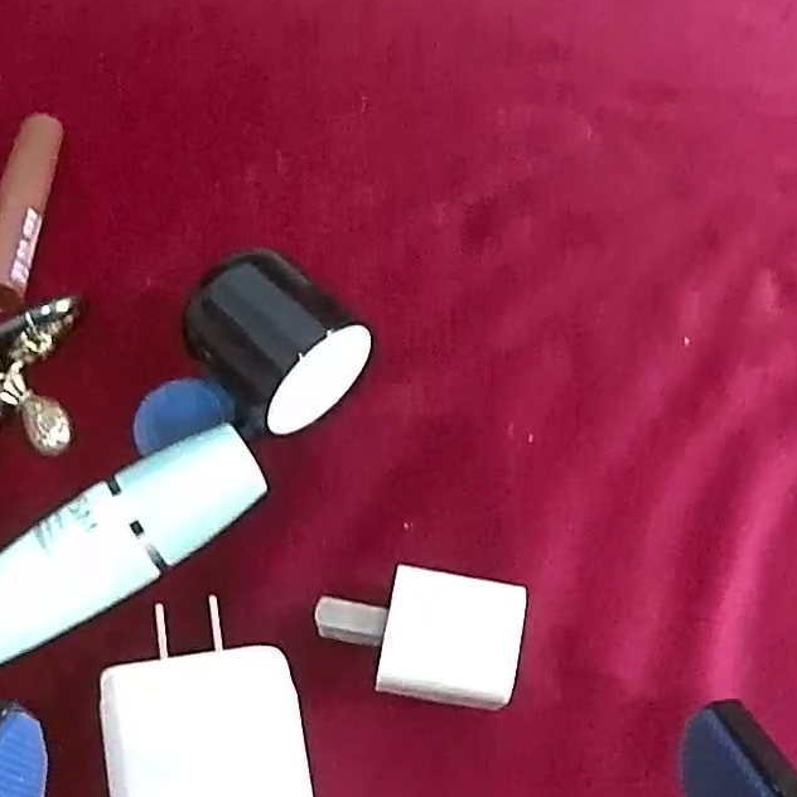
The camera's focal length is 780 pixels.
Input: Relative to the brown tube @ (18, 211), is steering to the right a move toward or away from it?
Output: away from
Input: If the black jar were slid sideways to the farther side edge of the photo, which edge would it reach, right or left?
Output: right
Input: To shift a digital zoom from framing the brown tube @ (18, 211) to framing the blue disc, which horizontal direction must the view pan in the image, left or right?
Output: right
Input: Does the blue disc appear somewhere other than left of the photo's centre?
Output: no
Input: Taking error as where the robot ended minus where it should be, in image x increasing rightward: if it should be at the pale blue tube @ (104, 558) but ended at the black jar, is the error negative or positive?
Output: positive
